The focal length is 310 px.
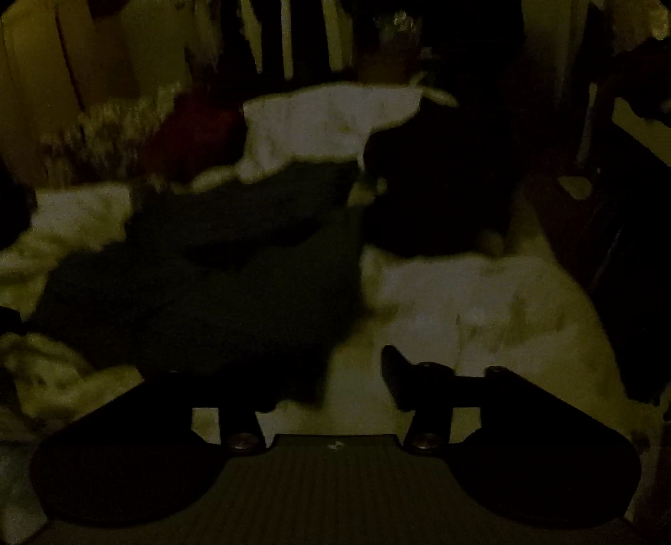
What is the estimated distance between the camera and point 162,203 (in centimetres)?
55.2

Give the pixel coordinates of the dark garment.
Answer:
[218, 277]

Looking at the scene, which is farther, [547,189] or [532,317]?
[547,189]

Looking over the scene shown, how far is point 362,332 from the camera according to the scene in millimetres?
275

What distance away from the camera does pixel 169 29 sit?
1.554 meters

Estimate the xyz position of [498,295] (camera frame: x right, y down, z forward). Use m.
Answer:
(0.138, 0.019, 0.243)

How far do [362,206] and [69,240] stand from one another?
48.8cm

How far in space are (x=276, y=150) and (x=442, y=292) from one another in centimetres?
63.7

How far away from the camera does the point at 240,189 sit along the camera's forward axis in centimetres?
55.4

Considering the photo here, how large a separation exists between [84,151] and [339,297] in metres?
0.714

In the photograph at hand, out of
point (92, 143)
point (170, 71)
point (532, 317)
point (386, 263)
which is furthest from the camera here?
point (170, 71)

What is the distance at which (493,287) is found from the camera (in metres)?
0.256

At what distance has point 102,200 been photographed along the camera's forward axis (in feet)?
1.722

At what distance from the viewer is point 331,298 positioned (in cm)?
31.7

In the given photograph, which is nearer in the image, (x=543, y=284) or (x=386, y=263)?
(x=543, y=284)

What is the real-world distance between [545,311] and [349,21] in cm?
202.9

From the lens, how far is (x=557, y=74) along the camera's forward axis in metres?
1.430

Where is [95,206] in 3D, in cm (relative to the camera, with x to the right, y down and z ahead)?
(-50.2, -13.9, 49.8)
